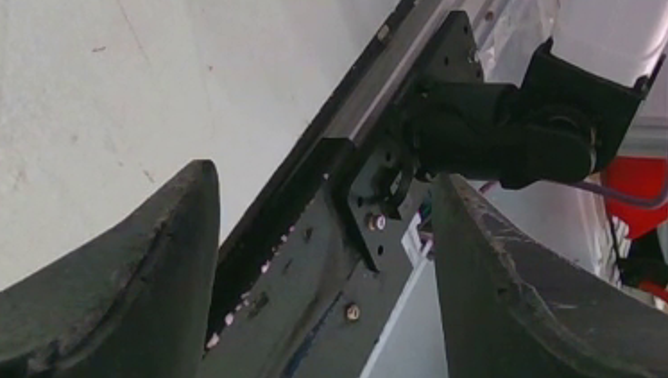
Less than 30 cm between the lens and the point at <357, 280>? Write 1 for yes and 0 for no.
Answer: 0
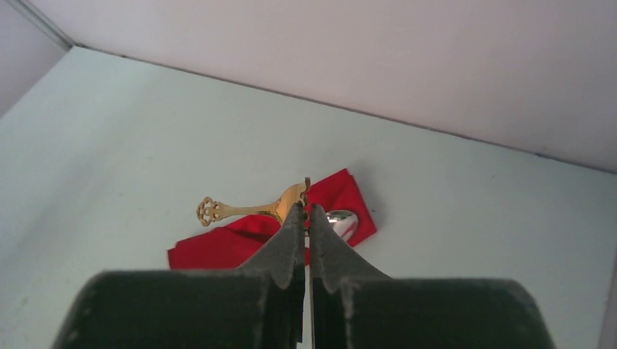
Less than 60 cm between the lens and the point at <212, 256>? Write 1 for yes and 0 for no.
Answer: 1
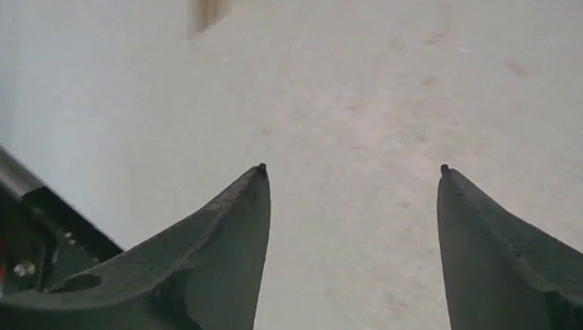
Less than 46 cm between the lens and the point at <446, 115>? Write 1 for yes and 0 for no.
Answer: 1
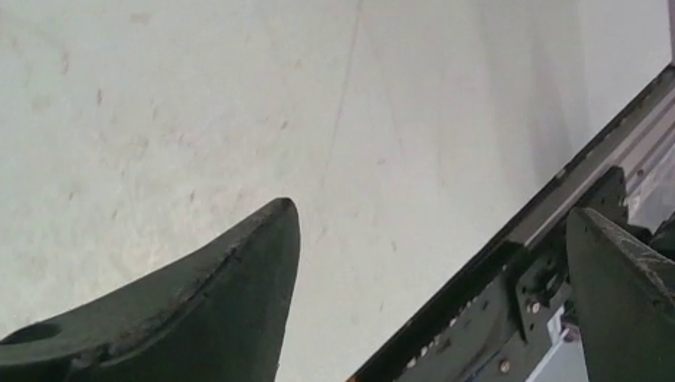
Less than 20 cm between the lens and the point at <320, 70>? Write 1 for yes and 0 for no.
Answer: 0
